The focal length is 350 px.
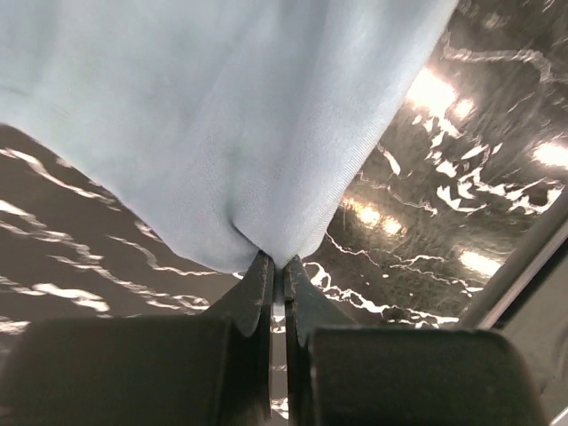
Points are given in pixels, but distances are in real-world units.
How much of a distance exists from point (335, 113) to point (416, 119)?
0.364 feet

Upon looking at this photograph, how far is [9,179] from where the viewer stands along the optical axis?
23.5 cm

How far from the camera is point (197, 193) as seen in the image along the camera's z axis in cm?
19.5

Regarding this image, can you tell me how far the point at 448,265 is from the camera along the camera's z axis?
0.274m

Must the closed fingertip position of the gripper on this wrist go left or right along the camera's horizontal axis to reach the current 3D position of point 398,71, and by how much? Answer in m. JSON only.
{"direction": "right", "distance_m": 0.046}

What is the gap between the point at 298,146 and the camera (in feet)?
0.498

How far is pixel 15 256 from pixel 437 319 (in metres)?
0.342

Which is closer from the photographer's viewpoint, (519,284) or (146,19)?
(146,19)

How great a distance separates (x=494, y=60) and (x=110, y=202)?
10.69 inches

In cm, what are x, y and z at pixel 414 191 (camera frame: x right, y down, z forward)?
(9.2, -1.8, 24.8)

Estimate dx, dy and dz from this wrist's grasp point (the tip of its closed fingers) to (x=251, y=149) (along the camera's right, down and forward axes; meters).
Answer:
(-0.015, -0.054, 0.029)

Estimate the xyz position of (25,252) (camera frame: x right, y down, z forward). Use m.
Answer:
(-0.195, 0.027, 0.257)

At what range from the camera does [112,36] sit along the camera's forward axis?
6.76 inches

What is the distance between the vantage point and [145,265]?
26.5 centimetres

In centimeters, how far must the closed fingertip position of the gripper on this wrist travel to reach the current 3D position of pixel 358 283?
14.6

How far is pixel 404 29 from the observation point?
129mm

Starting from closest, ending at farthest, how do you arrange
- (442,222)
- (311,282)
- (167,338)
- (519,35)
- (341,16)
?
(167,338) → (311,282) → (341,16) → (519,35) → (442,222)

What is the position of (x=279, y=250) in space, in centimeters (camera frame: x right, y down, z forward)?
(-0.3, 1.4, 14.1)

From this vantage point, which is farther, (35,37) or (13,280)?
(13,280)

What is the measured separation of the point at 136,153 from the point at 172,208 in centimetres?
3.7

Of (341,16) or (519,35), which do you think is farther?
(519,35)

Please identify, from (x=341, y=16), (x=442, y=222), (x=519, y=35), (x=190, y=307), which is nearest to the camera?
(x=341, y=16)

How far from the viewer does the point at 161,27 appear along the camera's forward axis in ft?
0.550

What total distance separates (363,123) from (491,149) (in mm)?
147

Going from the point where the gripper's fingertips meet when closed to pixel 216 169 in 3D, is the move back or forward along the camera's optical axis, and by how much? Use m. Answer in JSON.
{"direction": "forward", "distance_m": 0.039}

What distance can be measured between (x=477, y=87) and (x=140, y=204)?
22.5 centimetres

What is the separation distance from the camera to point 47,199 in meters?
0.241
